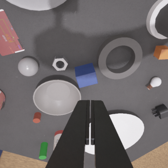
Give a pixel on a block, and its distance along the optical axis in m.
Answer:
(85, 75), 0.322 m

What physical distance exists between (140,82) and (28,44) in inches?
12.88

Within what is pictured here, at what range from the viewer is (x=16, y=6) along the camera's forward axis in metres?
0.275

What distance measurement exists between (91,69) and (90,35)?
0.080 metres

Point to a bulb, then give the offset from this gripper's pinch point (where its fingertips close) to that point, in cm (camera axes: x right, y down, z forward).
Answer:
(154,83), offset (20.6, -1.5, 30.4)

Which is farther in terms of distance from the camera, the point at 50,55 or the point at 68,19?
the point at 50,55

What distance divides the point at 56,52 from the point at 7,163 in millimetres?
1877

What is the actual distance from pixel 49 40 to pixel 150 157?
8.057 ft

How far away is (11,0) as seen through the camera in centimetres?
25.3

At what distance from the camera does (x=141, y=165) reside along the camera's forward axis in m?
2.227

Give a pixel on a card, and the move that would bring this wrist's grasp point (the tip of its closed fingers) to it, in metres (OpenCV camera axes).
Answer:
(1, 32), offset (-0.176, -0.119, 0.208)

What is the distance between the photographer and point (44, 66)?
35.4 cm

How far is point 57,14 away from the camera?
29.0cm

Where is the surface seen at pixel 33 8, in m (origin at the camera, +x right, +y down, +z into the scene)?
(-0.093, -0.141, 0.262)

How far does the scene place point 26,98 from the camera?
15.98 inches

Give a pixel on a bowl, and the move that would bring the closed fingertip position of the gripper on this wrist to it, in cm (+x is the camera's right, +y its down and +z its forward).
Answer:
(56,97), offset (-8.4, 2.7, 31.9)

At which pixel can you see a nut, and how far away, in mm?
[60,66], 350 mm

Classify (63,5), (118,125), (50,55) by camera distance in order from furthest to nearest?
1. (118,125)
2. (50,55)
3. (63,5)

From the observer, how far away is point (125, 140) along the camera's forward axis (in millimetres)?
581

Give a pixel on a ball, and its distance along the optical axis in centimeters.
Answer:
(28, 67), 30.7 centimeters

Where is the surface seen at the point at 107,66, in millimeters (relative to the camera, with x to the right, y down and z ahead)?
(66, -48, 373)

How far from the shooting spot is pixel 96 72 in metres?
0.379
